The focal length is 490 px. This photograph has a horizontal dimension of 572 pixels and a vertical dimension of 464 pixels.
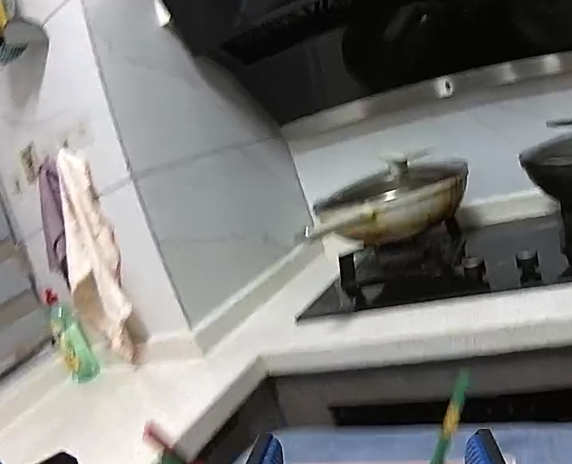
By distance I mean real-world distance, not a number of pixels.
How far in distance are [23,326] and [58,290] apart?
0.135 metres

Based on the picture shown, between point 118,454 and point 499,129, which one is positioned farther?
point 499,129

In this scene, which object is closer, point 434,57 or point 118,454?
point 118,454

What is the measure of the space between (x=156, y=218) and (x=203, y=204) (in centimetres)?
14.3

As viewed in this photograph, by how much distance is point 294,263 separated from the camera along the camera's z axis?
4.062ft

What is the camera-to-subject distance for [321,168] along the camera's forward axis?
4.364 feet

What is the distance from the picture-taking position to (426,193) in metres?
0.848

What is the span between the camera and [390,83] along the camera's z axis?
1097 millimetres

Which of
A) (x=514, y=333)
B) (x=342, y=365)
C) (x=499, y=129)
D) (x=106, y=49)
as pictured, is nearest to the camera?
(x=514, y=333)

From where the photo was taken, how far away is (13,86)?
0.963 m

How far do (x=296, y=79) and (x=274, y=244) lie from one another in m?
0.403

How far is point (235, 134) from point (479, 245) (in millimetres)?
608

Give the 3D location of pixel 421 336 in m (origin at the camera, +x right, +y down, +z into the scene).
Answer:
(0.193, 0.148, 0.677)

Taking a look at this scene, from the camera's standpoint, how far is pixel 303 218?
4.427 feet

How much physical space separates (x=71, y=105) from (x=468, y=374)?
2.826 feet

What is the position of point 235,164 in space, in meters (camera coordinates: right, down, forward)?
(-0.118, -0.159, 1.137)

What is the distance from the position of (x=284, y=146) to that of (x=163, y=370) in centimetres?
68.9

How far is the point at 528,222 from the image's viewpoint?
1.003 meters

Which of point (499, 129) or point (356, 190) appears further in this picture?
point (499, 129)

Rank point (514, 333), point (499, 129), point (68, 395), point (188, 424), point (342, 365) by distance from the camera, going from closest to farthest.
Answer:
point (514, 333)
point (188, 424)
point (342, 365)
point (68, 395)
point (499, 129)

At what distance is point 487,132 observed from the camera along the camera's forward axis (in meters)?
1.098

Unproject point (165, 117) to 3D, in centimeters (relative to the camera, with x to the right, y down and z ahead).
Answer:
(-24.6, -23.5, 96.5)

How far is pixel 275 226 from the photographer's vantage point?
1225mm
